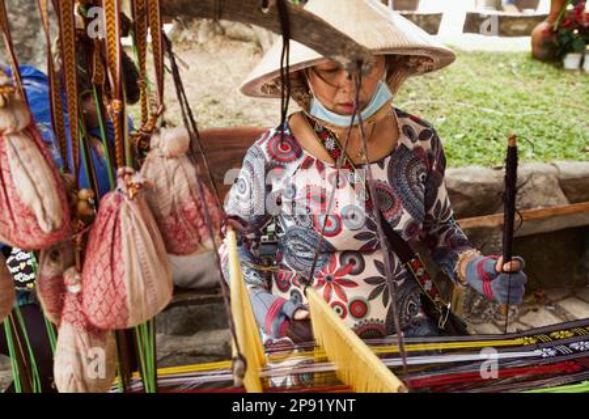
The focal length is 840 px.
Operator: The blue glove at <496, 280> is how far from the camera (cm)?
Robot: 168.7 centimetres.
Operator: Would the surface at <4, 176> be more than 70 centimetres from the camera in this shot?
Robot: Yes.
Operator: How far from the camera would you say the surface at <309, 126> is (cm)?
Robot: 177.4 centimetres.
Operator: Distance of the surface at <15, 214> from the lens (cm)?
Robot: 107.1 centimetres.
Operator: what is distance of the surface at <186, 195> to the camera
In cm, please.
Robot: 112.9 centimetres.
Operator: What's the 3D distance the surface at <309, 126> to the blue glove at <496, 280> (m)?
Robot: 0.499 metres.
